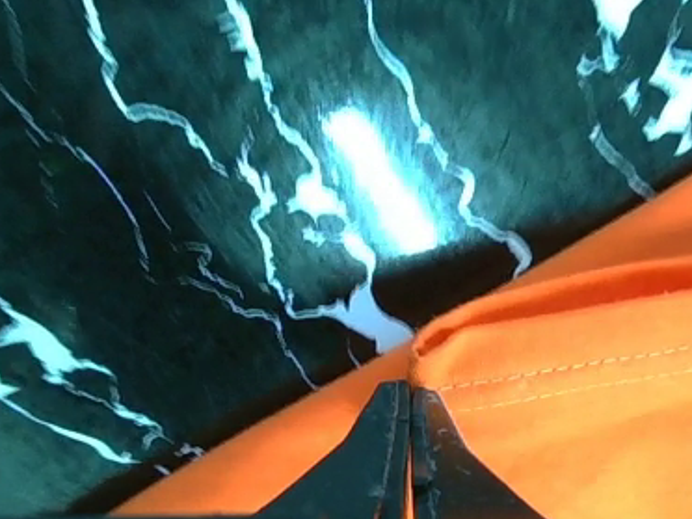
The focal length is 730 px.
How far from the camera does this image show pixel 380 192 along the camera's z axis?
0.168 metres

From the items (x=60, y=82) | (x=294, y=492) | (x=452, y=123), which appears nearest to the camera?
(x=294, y=492)

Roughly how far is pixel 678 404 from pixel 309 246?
0.107 meters

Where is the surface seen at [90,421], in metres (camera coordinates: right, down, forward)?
(-0.056, 0.036, 0.164)

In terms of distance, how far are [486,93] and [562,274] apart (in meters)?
0.048

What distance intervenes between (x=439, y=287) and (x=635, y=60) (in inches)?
2.89

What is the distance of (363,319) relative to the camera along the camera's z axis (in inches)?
6.84

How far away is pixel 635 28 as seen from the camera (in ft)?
0.567

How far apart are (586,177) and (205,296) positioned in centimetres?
9.7

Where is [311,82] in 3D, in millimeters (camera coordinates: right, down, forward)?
(-7, -37, 159)

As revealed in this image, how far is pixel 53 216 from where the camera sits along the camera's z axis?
0.501 ft

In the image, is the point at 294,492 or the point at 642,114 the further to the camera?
the point at 642,114

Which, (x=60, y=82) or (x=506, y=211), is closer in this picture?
(x=60, y=82)

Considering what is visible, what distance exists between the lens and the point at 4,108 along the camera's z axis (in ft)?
0.481

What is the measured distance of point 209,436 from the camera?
0.171 metres

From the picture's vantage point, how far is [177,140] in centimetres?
15.5

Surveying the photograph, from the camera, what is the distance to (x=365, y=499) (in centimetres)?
8.4

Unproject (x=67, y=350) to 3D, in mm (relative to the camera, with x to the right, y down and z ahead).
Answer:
(-59, 20, 160)

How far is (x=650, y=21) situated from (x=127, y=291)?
0.450 ft

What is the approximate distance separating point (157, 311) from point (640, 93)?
0.127 metres

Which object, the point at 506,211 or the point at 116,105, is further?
the point at 506,211

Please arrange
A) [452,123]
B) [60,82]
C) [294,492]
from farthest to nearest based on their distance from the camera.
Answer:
[452,123]
[60,82]
[294,492]

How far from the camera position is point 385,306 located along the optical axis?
17.4 cm
